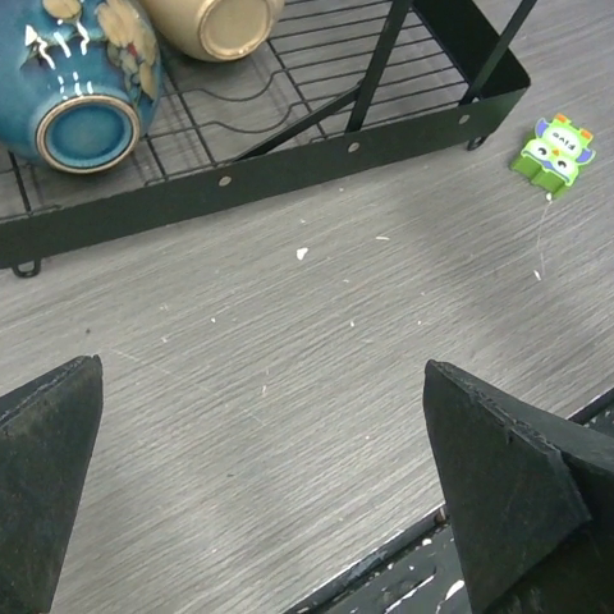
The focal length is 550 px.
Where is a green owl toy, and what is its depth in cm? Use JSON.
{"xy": [558, 152], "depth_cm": 45.4}
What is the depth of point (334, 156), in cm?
37.7
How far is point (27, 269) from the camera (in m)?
0.360
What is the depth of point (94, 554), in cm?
30.0
